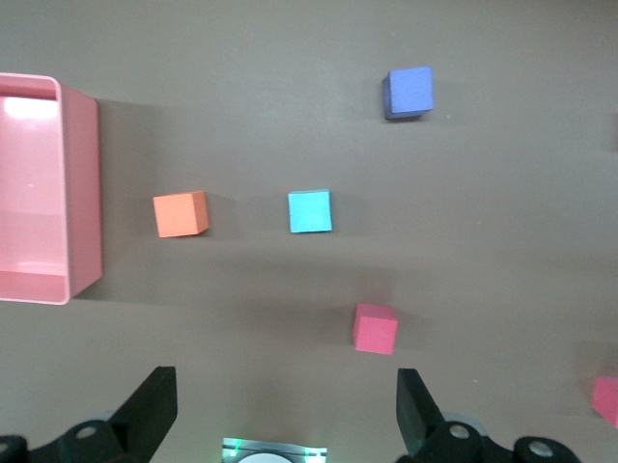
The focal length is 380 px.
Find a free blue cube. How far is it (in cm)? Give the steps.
Pixel: (310, 206)
Edge pixels: (308, 191), (311, 231)
Span in pixels = sqrt((311 - 308)^2 + (231 - 191)^2) = 40 px
Physical span: about 6.1 cm
Depth = focal length * physical span / span in pixels = 380 * 6.1 / 40 = 58.0 cm
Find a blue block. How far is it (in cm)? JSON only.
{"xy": [408, 87], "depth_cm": 52.4}
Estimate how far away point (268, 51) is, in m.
0.576
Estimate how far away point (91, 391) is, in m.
0.691
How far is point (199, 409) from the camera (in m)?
0.692
